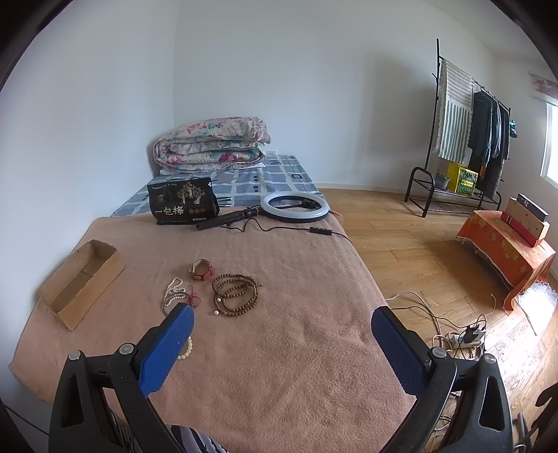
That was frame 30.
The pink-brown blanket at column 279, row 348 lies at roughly 34.0 cm from the camera.
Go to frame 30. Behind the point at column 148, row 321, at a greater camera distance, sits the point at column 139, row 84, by 43.9 cm.
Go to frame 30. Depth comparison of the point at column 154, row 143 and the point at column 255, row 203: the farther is the point at column 154, row 143.
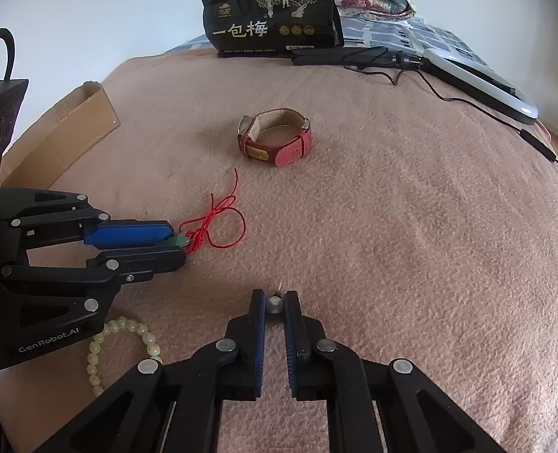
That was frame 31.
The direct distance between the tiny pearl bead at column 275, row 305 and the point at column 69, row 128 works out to 31.9 cm.
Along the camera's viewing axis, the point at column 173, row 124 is 24.6 cm out.
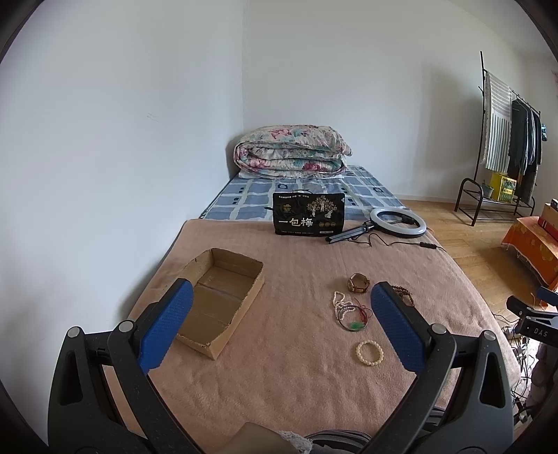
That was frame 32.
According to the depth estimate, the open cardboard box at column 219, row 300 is 47.1 cm from the camera.
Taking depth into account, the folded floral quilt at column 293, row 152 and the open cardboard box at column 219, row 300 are 106.6 cm apart.
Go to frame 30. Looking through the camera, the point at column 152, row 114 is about 107.2 cm away.
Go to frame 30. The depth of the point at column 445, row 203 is 186.7 cm.
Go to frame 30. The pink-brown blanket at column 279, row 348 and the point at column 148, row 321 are 27.2 cm apart.
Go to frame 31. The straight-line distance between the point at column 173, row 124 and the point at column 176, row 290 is 19.7 cm.
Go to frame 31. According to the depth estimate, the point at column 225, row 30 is 33.1 cm from the camera.
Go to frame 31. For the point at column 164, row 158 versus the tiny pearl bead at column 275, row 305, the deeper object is the point at column 164, row 158.
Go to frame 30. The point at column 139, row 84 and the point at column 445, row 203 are 295.4 cm apart.
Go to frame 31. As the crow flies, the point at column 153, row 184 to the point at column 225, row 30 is 34.0 cm.
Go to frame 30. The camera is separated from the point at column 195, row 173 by 121.9 cm.
